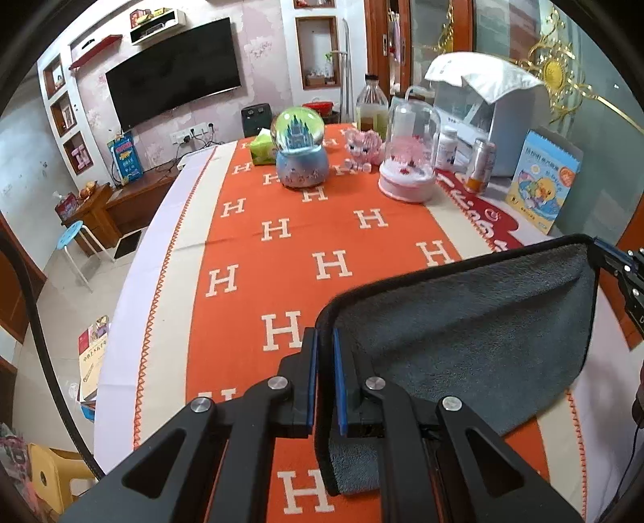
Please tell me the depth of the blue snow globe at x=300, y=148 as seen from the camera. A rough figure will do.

0.41m.

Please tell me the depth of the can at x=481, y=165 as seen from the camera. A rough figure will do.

0.37m.

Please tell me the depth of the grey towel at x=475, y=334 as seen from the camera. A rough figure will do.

0.17m.

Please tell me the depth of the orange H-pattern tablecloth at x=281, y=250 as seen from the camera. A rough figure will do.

0.35m.

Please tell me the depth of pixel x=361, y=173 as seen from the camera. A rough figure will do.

0.48m.

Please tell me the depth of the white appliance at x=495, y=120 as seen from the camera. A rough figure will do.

0.34m.

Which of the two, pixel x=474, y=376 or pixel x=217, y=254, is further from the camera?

Pixel x=217, y=254.

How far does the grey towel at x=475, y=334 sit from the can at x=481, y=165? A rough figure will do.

0.38m.

